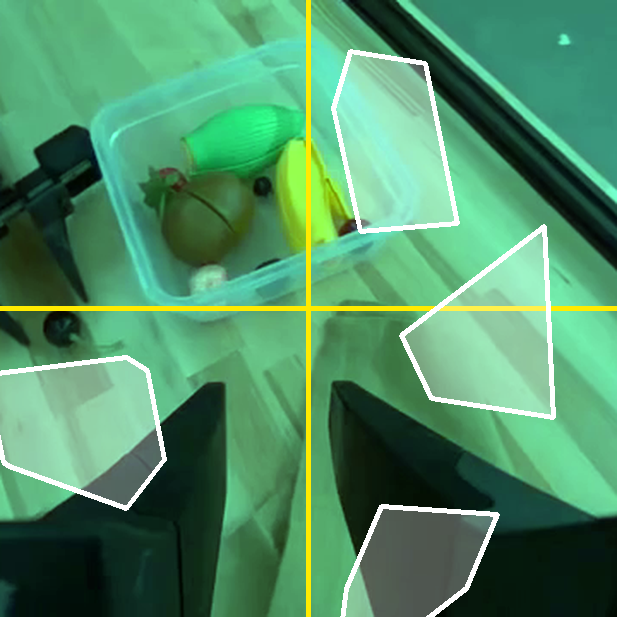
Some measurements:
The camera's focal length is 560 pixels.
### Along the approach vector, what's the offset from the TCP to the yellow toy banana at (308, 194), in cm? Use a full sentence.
Only counting the approach direction, the yellow toy banana at (308, 194) is forward of the fingertip plane by 27 centimetres.

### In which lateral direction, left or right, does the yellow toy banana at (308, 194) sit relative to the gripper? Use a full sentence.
Relative to my fingers, the yellow toy banana at (308, 194) is on my right.

